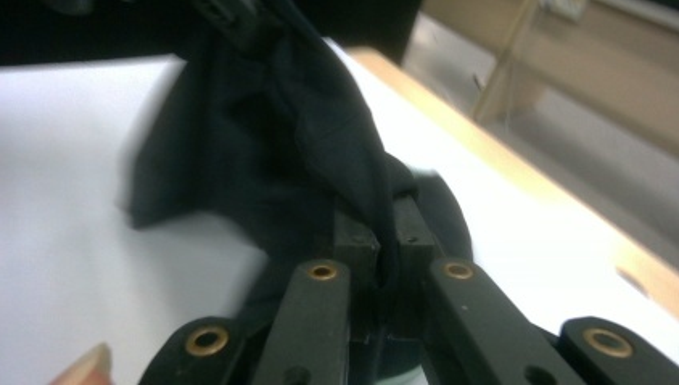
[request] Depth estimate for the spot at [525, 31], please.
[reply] 140.8 centimetres.
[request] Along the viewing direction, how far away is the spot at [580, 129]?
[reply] 184.9 centimetres.
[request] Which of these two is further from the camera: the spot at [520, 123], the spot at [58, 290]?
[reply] The spot at [520, 123].
